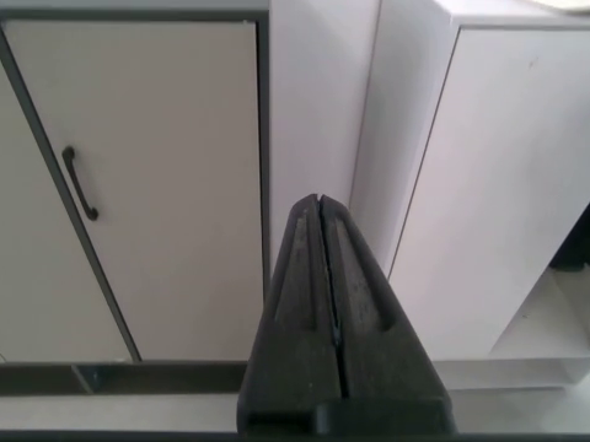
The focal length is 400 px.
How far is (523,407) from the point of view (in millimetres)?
597

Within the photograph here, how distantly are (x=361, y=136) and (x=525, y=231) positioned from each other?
0.687 ft

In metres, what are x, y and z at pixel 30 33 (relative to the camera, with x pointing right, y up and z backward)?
(-0.165, 0.117, -0.246)

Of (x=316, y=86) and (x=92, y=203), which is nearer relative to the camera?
(x=92, y=203)

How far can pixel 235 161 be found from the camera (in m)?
0.31

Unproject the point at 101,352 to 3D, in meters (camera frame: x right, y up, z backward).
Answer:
(-0.243, -0.166, -0.494)

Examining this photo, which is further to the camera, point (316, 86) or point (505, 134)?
point (316, 86)

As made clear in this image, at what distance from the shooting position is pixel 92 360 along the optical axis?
0.51 m

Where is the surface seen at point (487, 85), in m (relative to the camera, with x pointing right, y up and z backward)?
(0.136, 0.096, -0.285)

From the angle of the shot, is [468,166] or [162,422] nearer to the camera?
[468,166]

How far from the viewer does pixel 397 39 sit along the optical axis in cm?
35.4

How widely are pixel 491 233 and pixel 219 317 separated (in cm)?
29.8

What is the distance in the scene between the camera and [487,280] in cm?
43.0

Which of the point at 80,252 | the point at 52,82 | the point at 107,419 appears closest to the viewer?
the point at 52,82

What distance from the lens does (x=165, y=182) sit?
32.2cm

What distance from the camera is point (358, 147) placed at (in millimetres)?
525

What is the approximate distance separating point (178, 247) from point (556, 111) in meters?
0.33

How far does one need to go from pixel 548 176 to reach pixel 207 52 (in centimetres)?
29.2

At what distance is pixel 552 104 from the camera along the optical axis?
0.30m

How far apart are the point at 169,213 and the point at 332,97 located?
245 mm

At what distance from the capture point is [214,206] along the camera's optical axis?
343 mm

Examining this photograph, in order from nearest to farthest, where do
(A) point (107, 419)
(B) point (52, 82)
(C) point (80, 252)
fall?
(B) point (52, 82) < (C) point (80, 252) < (A) point (107, 419)

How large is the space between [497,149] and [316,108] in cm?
22.7
